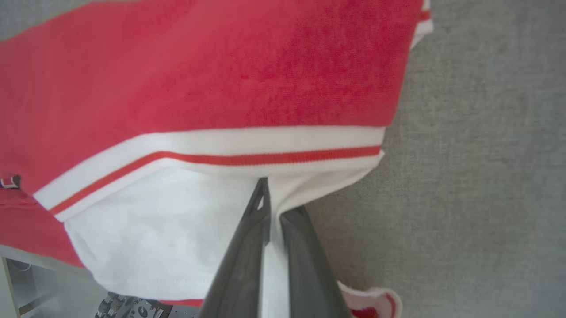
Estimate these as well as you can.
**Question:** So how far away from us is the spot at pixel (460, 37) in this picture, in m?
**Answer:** 0.070 m.

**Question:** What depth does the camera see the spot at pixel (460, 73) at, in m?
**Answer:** 0.073 m.

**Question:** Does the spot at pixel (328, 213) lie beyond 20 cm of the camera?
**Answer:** No.

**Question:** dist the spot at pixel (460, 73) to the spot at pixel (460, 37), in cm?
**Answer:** 1.2 cm.

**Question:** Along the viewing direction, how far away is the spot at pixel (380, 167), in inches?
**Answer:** 3.4 in.

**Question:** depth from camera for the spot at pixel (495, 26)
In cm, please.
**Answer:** 6.7 cm.

